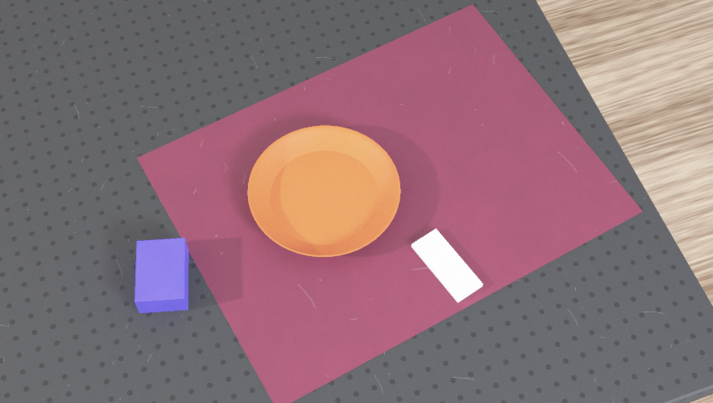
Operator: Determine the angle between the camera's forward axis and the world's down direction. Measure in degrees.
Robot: 30°
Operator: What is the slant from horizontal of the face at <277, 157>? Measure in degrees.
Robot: 33°
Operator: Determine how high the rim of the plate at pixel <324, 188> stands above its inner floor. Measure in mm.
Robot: 15 millimetres
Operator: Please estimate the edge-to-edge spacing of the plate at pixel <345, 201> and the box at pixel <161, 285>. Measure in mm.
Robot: 68 millimetres
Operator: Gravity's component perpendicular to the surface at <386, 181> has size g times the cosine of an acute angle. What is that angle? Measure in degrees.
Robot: 32°
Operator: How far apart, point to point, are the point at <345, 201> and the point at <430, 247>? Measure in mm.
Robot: 96 millimetres
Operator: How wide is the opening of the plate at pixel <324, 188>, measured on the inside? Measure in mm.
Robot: 145 millimetres
